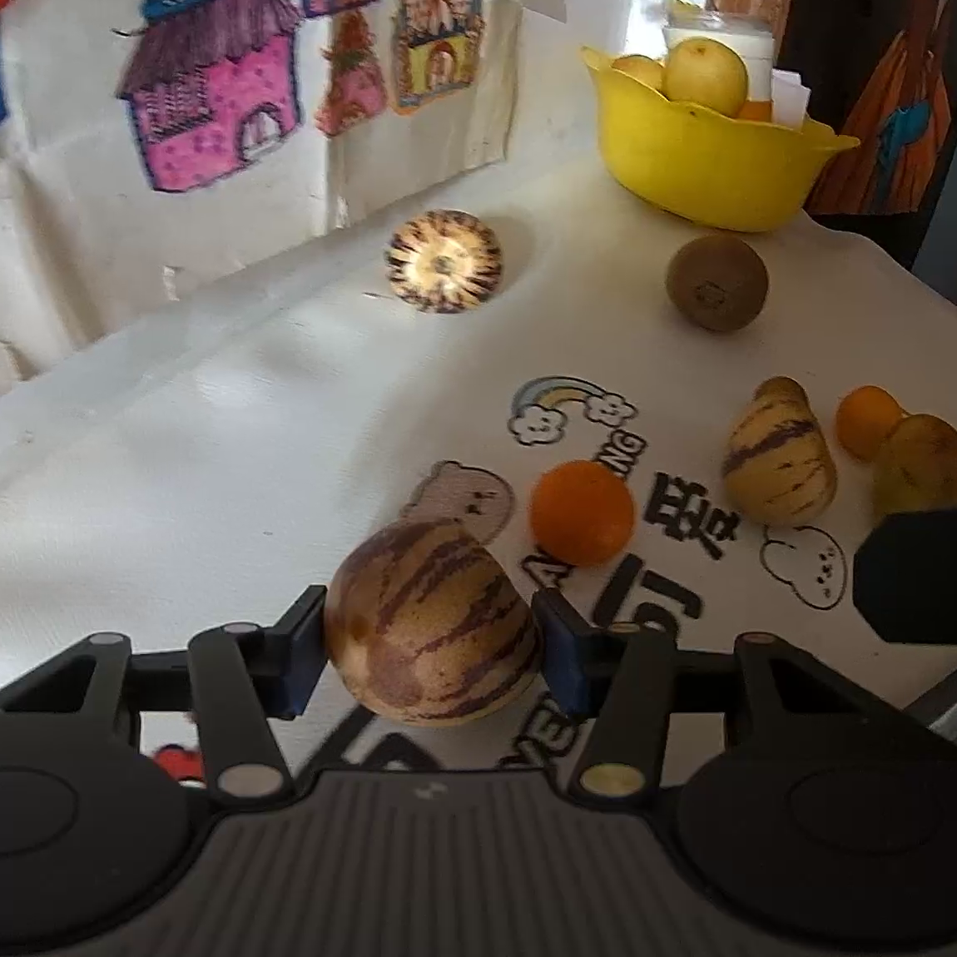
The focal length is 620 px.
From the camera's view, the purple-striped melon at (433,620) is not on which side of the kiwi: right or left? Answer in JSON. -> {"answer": "right"}
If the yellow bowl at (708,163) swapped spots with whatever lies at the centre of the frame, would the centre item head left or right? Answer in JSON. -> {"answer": "right"}
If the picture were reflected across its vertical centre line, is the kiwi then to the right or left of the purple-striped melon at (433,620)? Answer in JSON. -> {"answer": "left"}
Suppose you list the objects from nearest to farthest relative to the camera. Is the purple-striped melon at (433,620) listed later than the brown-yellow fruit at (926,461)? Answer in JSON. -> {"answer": "no"}
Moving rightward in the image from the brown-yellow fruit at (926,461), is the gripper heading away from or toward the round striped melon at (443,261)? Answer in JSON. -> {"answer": "away from"}
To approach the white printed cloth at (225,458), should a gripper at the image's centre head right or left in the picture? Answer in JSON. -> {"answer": "left"}
